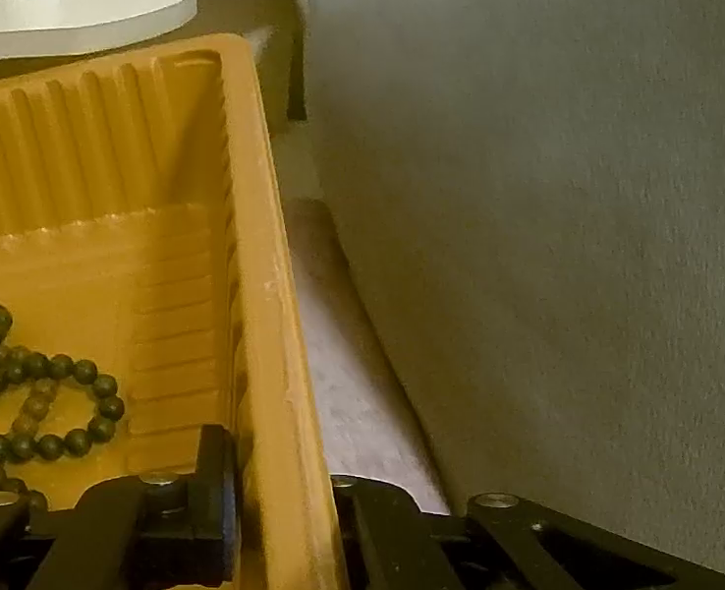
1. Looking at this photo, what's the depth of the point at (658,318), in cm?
About 17.2 cm.
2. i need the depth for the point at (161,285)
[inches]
About 10.1 in.
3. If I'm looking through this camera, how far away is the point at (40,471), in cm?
About 19.1 cm.
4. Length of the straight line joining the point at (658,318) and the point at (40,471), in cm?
About 17.1 cm.
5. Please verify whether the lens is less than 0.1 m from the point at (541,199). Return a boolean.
False
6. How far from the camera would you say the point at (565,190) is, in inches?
About 7.6 in.
